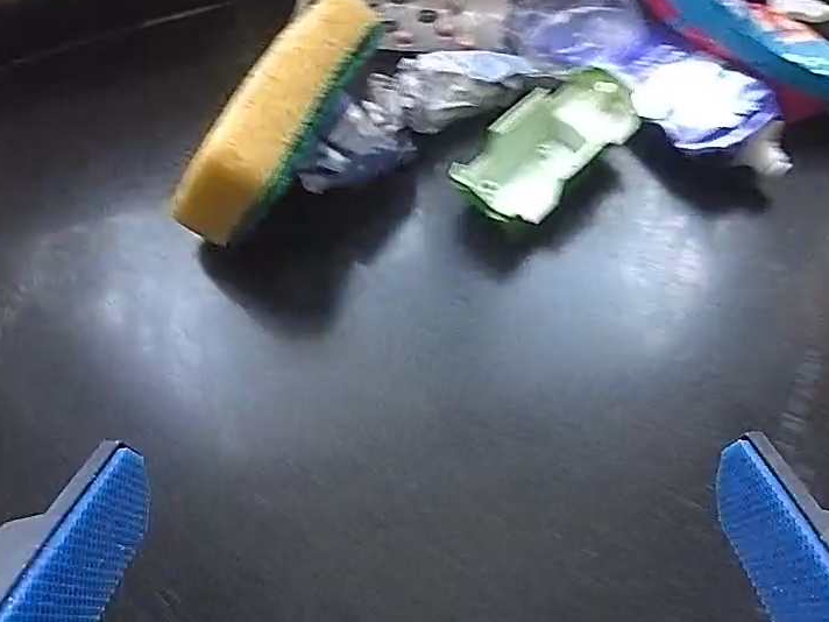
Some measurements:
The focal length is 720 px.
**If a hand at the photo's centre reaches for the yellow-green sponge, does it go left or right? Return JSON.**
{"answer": "left"}

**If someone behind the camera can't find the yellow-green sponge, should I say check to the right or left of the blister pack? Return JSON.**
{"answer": "left"}

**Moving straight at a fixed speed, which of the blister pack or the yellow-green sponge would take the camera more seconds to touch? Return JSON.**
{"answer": "the blister pack"}

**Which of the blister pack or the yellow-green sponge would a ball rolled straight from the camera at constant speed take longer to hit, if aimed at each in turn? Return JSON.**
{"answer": "the blister pack"}

